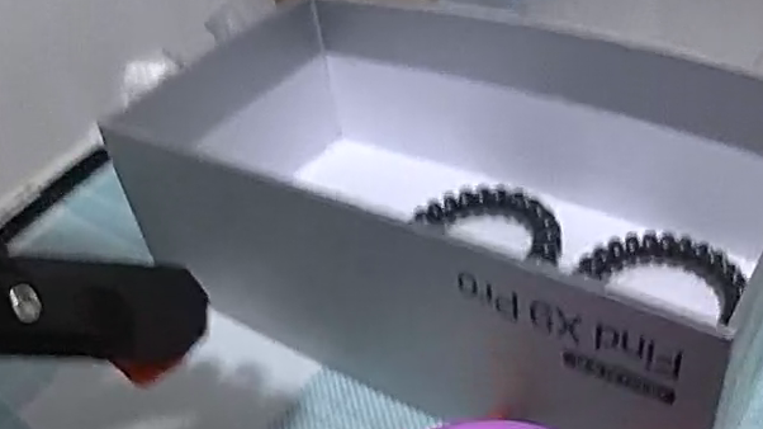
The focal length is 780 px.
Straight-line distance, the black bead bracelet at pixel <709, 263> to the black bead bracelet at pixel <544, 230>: 5.0 cm.
